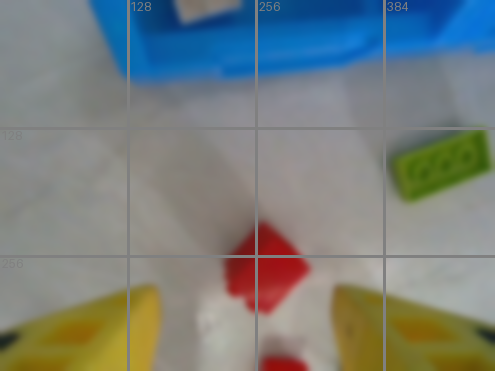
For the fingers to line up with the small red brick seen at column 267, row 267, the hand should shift 0.5 in right.
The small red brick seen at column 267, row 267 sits 6.8 in from the camera.
